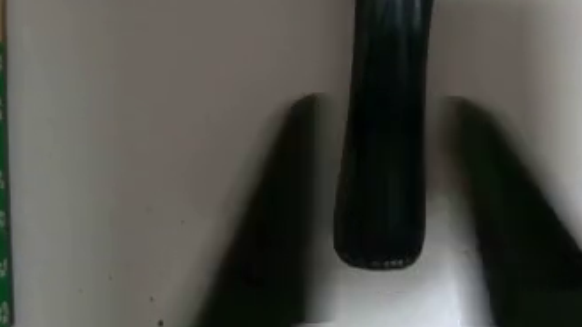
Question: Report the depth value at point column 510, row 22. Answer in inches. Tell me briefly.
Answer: It's about 5.5 inches away.

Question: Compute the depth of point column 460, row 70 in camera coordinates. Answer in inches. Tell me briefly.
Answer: Approximately 5.6 inches.

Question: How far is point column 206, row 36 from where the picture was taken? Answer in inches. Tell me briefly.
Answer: 6.0 inches or so.

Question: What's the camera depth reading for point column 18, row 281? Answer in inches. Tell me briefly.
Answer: Approximately 6.6 inches.

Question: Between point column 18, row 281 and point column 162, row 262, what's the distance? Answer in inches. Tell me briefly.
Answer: roughly 1.5 inches

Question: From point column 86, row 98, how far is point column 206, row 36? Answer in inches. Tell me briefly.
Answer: Best guess: 1.4 inches.

